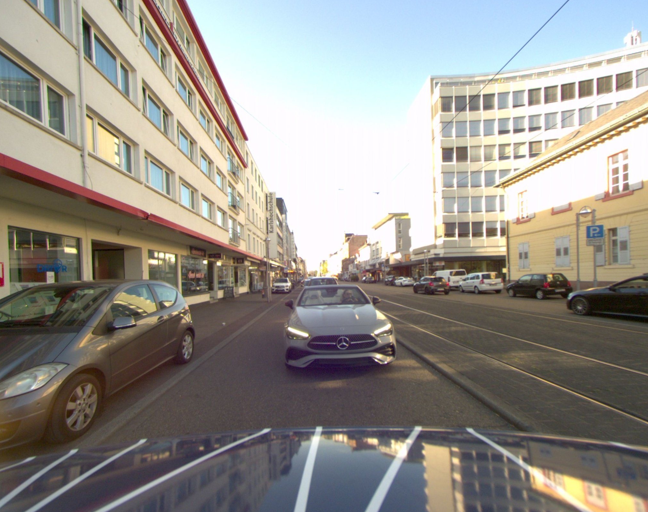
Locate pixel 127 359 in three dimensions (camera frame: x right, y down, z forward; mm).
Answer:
(-2466, 1308, 3540)

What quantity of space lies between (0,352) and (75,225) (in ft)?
22.1

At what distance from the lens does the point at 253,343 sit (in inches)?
299

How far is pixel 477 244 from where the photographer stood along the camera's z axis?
37726mm

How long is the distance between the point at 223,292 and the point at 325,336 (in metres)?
18.2

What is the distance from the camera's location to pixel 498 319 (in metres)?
9.85

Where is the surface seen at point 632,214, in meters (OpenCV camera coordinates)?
(15.84, -2.05, 15.53)

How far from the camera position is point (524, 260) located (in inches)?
908

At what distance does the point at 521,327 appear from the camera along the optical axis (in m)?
8.35

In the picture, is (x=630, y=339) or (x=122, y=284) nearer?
(x=630, y=339)

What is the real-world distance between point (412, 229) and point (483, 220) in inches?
489

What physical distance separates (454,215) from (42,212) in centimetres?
3900

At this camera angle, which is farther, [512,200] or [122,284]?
[512,200]

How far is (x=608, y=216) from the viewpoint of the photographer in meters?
16.7

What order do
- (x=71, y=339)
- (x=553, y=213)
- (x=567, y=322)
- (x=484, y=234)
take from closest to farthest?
(x=71, y=339) < (x=567, y=322) < (x=553, y=213) < (x=484, y=234)

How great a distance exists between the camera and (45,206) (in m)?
6.37

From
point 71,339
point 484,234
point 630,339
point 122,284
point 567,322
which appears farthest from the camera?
point 484,234

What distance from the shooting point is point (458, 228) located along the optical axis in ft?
124

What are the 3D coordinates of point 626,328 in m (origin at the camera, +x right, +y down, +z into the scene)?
(8.60, 2.07, 8.32)

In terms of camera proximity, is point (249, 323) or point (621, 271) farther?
point (621, 271)

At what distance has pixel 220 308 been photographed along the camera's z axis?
16.4 meters

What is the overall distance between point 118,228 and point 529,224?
2584 centimetres

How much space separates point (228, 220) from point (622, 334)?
22462 mm
